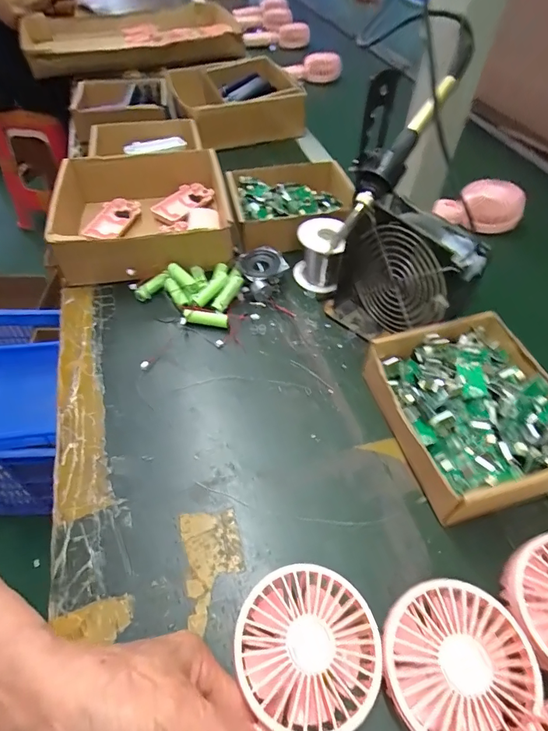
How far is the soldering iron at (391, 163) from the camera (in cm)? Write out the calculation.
Edge pixels: (454, 73), (332, 248)
Physical span across the line of sight: about 17.8 cm
Apparent span = sqrt((454 - 332)^2 + (248 - 73)^2) = 213 px
Focal length: about 420 px
Distance = focal length * physical span / apparent span = 420 * 17.8 / 213 = 35.1 cm
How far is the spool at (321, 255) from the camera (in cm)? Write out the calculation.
Edge pixels: (323, 216), (315, 293)
Physical span across the line of sight: about 9.3 cm
Apparent span = sqrt((323 - 315)^2 + (293 - 216)^2) = 77 px
Distance = focal length * physical span / apparent span = 420 * 9.3 / 77 = 50.7 cm
